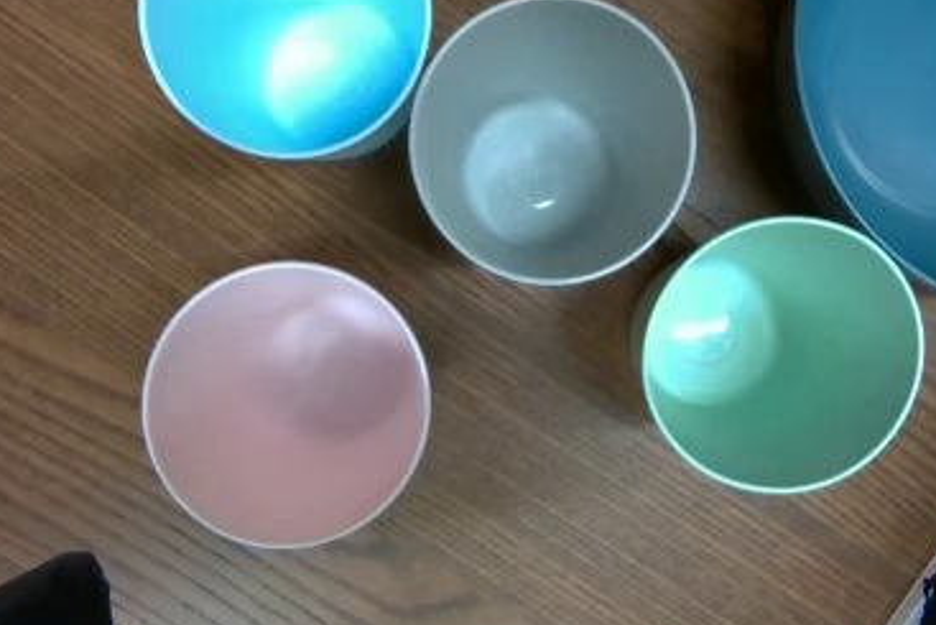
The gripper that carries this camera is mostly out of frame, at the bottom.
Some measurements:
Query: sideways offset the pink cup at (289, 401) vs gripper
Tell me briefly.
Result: For the pink cup at (289, 401): 8.3 cm to the left.
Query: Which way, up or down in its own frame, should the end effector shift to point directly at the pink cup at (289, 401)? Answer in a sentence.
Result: In the tool frame, the vertical direction toward the pink cup at (289, 401) is down.
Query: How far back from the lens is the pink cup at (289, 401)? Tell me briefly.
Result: 29.4 cm from the camera.
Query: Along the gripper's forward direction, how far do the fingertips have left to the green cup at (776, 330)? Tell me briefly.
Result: Roughly 20.0 cm ahead of the tips.
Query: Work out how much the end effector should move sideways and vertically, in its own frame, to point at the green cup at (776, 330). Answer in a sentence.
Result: In the gripper frame, pointing the fingers straight at the green cup at (776, 330) calls for a shift of 9.4 cm to the right and 7.1 cm down.
